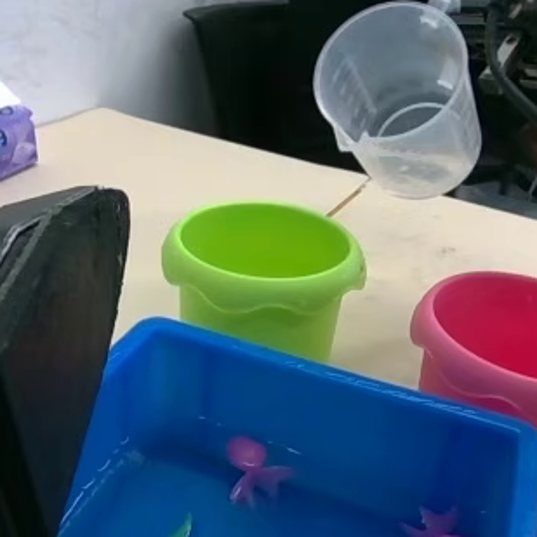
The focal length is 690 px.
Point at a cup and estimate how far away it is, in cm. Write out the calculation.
Location: (402, 96)
Edges: (378, 6), (412, 199)
Span in pixels = sqrt((412 - 378)^2 + (199 - 6)^2) = 196 px
Actual span ≈ 12.4 cm
Distance from the camera = focal length * actual span / span in pixels = 690 * 12.4 / 196 = 43.7 cm
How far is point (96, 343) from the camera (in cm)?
8.6
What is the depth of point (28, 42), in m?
0.778
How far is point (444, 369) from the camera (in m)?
0.316
